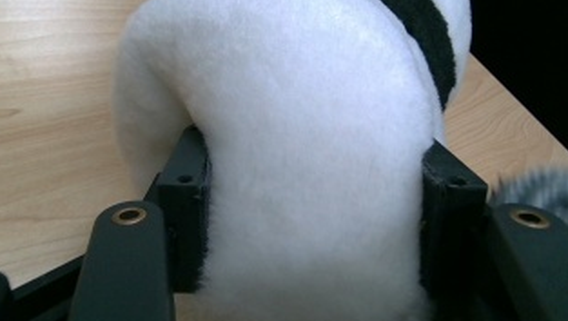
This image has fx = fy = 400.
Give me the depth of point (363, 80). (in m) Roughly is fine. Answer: It's roughly 0.08 metres from the lens.
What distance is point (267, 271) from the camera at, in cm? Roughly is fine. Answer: Depth: 9 centimetres.
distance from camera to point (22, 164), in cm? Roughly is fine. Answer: I'd estimate 18 centimetres.
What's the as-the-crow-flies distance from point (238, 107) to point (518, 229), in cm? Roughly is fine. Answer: Around 6 centimetres.
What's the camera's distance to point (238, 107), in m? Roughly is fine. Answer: It's about 0.09 metres away.
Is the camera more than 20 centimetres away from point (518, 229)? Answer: No
